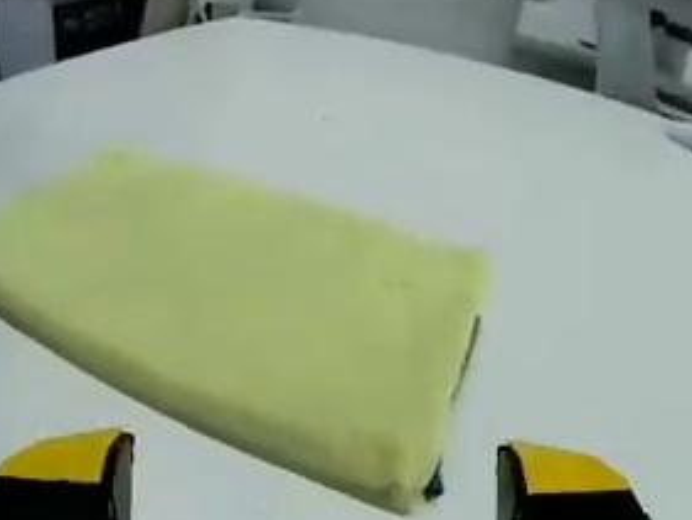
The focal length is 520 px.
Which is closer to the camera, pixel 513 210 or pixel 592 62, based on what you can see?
pixel 513 210

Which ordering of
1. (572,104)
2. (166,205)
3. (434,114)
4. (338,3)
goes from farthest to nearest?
(338,3)
(572,104)
(434,114)
(166,205)

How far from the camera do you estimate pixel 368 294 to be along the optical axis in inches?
13.42

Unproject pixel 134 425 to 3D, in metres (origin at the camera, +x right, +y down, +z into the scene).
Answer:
(-0.102, 0.084, 0.234)

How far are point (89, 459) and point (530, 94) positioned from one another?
3.129 feet

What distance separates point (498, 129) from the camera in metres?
0.686

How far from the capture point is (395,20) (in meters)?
2.570

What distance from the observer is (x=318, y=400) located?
26.5 cm

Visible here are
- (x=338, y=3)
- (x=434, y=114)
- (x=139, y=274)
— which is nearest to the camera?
(x=139, y=274)

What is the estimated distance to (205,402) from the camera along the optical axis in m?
0.252

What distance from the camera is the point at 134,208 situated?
0.389 metres

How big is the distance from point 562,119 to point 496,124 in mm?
168

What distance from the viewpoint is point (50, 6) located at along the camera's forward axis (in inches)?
68.11

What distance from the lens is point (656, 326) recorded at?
358mm

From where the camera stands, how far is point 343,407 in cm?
26.3

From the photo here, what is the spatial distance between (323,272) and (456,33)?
2.535m

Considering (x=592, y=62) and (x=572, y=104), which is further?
(x=592, y=62)

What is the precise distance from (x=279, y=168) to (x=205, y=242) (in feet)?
0.492

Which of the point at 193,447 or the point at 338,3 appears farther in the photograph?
the point at 338,3

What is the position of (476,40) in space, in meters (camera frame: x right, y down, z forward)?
(0.708, -1.128, 2.499)

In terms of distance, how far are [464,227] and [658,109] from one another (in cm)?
175.4

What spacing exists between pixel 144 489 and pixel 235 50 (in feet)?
2.694

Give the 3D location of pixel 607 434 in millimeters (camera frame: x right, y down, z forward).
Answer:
(154, 105, 267)
